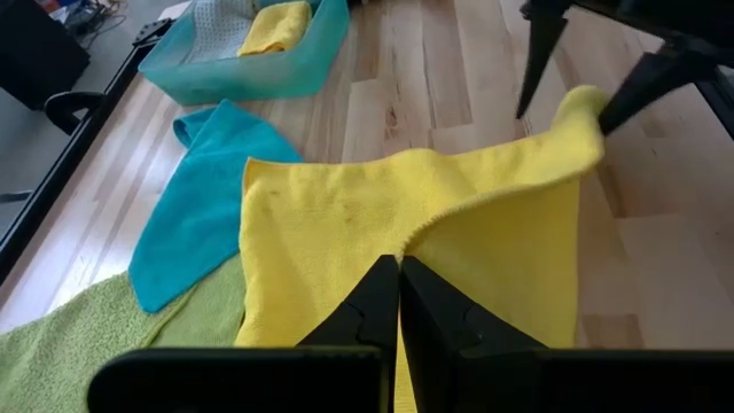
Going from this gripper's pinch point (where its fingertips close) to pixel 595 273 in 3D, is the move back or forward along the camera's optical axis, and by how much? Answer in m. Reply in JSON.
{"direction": "forward", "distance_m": 0.134}

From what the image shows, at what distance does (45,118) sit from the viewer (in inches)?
101.64

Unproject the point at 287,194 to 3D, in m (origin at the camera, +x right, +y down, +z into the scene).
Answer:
(-0.076, -0.014, 0.344)

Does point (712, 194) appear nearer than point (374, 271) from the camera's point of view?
No

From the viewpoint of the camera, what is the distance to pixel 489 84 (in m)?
0.375

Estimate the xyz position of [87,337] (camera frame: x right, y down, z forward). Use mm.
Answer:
(-250, 114, 326)

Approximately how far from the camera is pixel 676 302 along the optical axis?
22.1cm

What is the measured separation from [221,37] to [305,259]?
407 mm

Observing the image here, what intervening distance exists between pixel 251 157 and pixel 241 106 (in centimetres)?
14.2

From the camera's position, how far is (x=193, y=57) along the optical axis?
21.04 inches

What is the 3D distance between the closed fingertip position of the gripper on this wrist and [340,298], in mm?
182

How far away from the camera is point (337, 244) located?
1.017 feet

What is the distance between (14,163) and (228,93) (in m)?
2.809

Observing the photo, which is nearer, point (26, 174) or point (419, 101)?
point (419, 101)

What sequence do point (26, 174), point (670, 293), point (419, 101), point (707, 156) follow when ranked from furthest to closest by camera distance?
point (26, 174) → point (419, 101) → point (707, 156) → point (670, 293)

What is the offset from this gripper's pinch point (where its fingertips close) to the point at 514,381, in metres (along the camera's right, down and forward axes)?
(0.006, 0.000, -0.068)

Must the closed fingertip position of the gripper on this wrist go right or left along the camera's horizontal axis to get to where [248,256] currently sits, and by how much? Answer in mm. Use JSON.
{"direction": "left", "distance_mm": 113}

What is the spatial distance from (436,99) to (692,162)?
21.8cm

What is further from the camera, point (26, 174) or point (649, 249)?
point (26, 174)

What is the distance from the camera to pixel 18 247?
438 millimetres

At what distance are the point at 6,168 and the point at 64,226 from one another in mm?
2749

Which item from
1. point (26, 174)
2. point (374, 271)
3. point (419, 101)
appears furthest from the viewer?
point (26, 174)

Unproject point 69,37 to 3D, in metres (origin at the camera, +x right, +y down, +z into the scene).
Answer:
(-2.270, -1.299, 2.776)

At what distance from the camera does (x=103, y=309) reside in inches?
13.37

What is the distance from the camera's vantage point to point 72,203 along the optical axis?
0.465 m

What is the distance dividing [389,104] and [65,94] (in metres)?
0.499

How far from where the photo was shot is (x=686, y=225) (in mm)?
245
